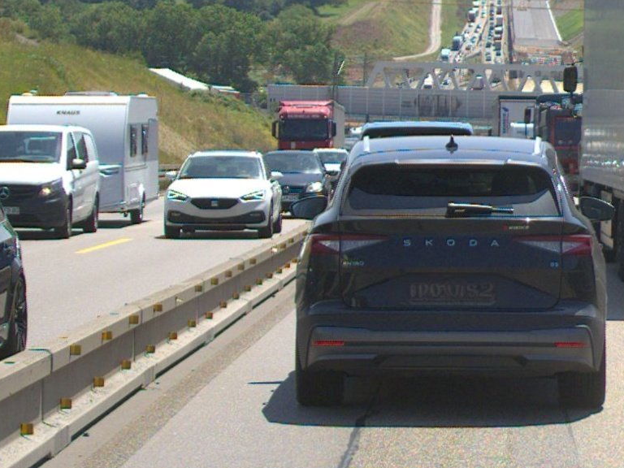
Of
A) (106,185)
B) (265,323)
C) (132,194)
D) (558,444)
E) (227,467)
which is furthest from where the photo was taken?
(132,194)

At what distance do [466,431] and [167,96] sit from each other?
39990 millimetres

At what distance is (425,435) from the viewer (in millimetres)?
14843

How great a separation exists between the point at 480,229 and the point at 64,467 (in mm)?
2990

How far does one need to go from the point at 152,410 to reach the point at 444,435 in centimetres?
208

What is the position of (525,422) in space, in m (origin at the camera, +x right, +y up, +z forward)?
(1.19, -1.05, 15.58)

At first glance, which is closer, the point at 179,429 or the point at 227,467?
the point at 227,467

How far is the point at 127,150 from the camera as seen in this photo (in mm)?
50518

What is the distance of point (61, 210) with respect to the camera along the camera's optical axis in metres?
45.9

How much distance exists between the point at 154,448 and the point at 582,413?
3.04 meters

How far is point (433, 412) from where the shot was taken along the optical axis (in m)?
16.2

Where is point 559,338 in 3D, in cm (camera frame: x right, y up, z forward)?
(134, -56, 1510)

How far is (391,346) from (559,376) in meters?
0.97

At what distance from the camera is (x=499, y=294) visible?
49.7ft

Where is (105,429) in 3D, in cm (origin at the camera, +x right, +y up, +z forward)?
(-108, -102, 1468)

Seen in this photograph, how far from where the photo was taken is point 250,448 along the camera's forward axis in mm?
14293

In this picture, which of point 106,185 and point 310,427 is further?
point 106,185

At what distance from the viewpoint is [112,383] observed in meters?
15.8

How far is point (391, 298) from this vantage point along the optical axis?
15.3 m

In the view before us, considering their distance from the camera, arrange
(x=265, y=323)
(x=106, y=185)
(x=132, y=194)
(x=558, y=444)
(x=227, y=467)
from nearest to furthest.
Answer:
(x=227, y=467)
(x=558, y=444)
(x=265, y=323)
(x=106, y=185)
(x=132, y=194)

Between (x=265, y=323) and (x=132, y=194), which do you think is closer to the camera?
(x=265, y=323)

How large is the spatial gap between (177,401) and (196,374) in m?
2.01

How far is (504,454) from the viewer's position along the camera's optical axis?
45.8 feet
